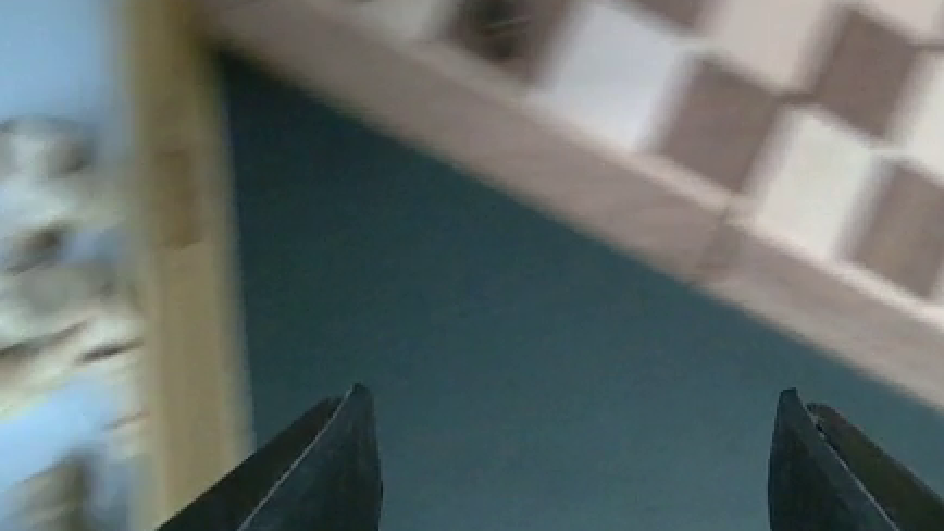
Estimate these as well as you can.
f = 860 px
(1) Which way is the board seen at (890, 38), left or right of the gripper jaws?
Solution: right
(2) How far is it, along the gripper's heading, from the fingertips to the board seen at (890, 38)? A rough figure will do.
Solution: 14 centimetres
